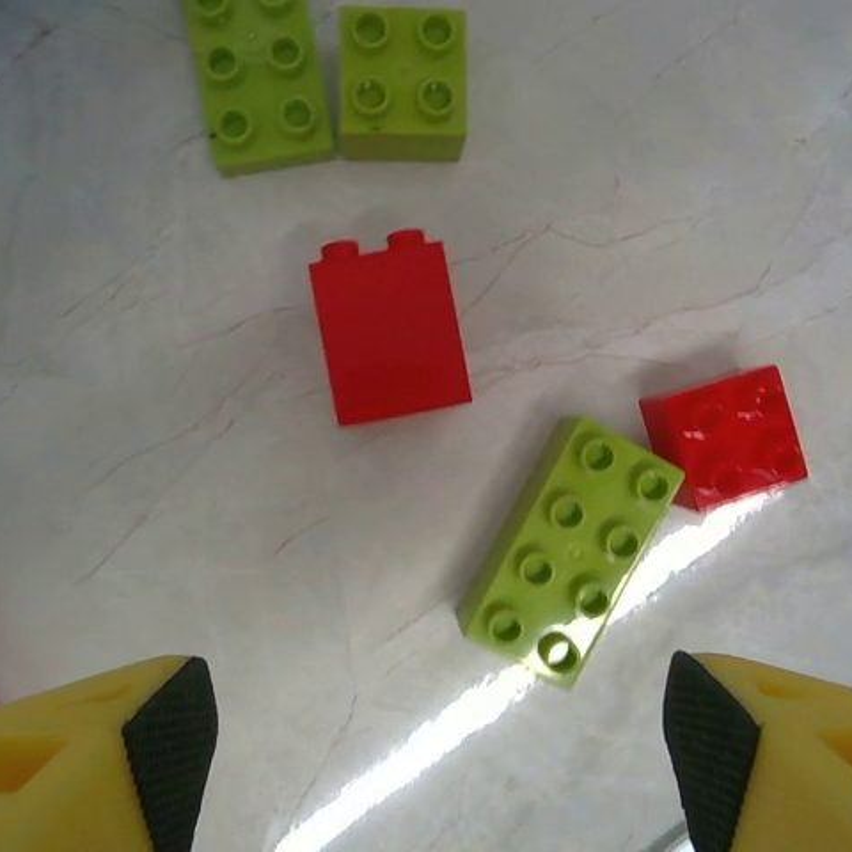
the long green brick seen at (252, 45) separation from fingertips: 17 cm
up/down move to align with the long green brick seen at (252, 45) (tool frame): Up: 8 cm
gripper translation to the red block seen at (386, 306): Left: 1 cm, up: 3 cm, forward: 9 cm
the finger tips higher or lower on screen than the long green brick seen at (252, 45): Lower
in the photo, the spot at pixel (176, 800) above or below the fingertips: Below
